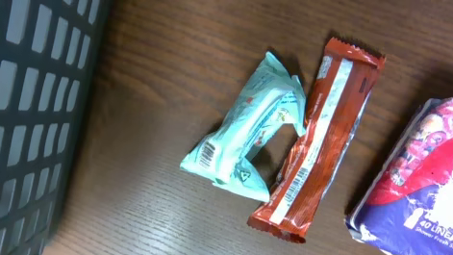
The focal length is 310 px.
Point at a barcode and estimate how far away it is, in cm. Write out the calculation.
Location: (296, 184)
Edges: (286, 202), (305, 169)
Size in pixels = √((305 - 286)² + (202 - 169)²) = 38 px
True size ≈ 3.2 cm
Distance from the camera = focal length · true size / size in pixels = 310 · 3.2 / 38 = 26.1 cm
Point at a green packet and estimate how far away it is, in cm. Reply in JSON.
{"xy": [268, 105], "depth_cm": 23.9}
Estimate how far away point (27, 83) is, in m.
0.184
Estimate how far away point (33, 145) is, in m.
0.214
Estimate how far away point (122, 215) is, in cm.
32.1
